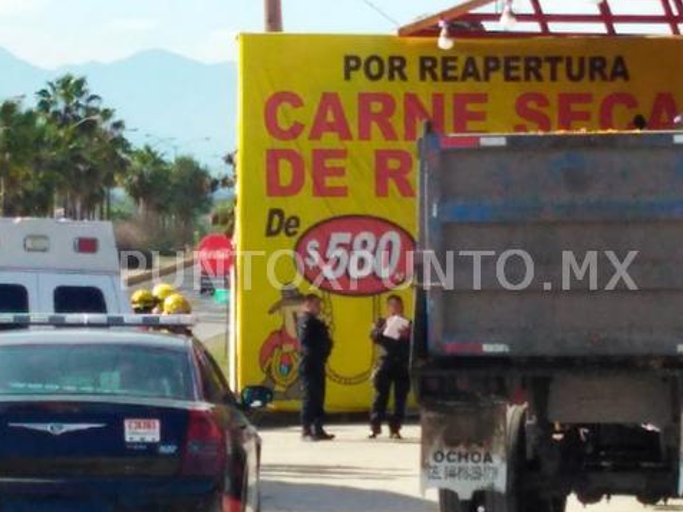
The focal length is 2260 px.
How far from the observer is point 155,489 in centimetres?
1105

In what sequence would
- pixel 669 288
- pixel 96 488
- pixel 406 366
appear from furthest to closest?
pixel 406 366 > pixel 669 288 > pixel 96 488

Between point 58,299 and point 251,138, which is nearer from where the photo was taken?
point 58,299

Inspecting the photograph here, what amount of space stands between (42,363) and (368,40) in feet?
53.4

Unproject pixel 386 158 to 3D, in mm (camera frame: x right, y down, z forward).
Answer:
(557, -1203, 27831)

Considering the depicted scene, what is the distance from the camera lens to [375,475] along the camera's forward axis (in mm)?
21407

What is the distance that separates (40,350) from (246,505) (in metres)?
1.36

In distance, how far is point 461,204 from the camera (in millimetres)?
14461

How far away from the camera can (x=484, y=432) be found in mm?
14598

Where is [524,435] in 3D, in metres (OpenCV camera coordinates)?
(1.20, 1.18, 14.84)

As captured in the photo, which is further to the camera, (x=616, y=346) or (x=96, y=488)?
(x=616, y=346)

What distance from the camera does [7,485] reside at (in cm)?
1104

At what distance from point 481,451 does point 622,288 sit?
4.57 ft

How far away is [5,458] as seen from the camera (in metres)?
11.1

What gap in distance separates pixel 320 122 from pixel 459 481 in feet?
44.3

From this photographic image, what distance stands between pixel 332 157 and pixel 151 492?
55.5ft

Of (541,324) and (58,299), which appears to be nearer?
(541,324)

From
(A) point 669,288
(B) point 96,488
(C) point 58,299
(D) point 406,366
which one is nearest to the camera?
(B) point 96,488

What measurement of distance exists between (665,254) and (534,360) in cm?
110

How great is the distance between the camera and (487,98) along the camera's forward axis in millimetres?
27800

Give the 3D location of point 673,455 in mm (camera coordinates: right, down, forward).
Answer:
(2143, 1287, 14523)

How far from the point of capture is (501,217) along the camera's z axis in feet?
47.3

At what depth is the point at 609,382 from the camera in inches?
570
